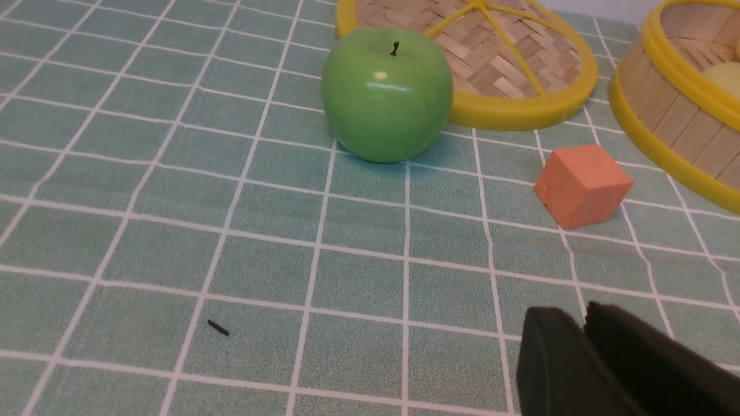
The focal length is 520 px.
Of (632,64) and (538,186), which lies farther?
(632,64)

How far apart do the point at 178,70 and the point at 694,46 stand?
17.14 inches

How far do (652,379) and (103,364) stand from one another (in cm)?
19.9

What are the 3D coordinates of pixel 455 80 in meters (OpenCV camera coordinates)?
(0.059, -0.096, 0.376)

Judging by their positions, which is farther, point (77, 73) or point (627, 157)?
point (627, 157)

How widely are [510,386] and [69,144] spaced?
0.862 ft

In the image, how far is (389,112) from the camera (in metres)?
0.284

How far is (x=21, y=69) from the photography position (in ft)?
1.067

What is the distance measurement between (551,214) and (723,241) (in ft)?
0.392

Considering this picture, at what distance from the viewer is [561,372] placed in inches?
3.60

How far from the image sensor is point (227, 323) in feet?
0.764

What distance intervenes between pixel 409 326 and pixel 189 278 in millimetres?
106

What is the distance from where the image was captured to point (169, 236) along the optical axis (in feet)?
0.850

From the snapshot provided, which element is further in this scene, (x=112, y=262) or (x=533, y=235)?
(x=533, y=235)

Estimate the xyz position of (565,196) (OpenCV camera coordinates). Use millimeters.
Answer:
(115, -11, 313)

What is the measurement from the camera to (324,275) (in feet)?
0.855

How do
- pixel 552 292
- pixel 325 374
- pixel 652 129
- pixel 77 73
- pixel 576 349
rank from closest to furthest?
1. pixel 576 349
2. pixel 325 374
3. pixel 552 292
4. pixel 77 73
5. pixel 652 129

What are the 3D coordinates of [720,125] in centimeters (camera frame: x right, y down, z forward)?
(22.8, -5.9, 34.4)

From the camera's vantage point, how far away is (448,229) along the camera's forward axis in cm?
30.0

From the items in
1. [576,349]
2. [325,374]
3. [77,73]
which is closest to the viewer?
[576,349]

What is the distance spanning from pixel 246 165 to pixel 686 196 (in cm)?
30.0

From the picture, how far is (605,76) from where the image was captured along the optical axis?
0.462 metres

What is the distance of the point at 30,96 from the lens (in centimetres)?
31.0
